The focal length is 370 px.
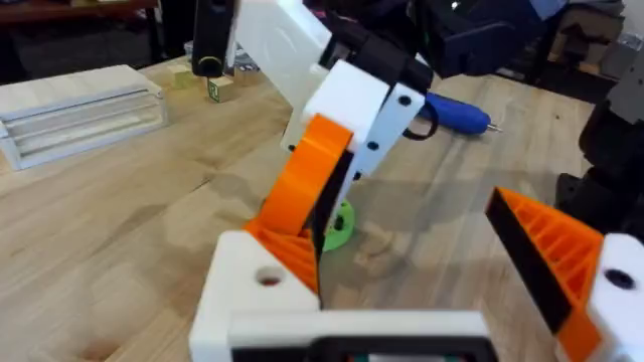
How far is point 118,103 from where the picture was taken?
18.93 inches

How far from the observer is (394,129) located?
21.4 centimetres

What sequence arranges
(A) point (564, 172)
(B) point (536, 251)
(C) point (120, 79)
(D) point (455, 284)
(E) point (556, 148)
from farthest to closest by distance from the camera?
(E) point (556, 148) → (A) point (564, 172) → (C) point (120, 79) → (D) point (455, 284) → (B) point (536, 251)

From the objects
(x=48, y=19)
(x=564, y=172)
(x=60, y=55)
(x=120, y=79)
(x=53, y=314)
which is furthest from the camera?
(x=60, y=55)

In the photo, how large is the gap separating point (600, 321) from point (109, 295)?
1.077 ft

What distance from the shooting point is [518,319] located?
0.336m

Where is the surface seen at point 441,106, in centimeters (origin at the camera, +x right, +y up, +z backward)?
(20.3, 13.1, -60.8)

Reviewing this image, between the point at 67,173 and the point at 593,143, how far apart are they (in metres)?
0.574

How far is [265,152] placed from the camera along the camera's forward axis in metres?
0.497

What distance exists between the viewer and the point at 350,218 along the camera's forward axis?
0.388 meters

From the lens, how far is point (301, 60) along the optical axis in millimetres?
236

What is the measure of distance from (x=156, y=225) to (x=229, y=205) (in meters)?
0.077

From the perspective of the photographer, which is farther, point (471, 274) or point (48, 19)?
point (48, 19)

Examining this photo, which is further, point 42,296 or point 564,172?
point 564,172

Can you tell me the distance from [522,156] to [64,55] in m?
3.176

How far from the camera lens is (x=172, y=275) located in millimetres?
327

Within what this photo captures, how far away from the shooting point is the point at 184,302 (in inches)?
12.10

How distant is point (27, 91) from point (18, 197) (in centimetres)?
15.0

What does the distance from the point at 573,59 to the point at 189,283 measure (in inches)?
67.49

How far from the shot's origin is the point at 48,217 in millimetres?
361

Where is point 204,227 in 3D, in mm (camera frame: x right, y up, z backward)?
(-117, -44, -376)

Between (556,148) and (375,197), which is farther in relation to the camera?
(556,148)

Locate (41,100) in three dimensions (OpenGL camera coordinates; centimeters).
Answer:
(-32.8, 10.0, -43.3)
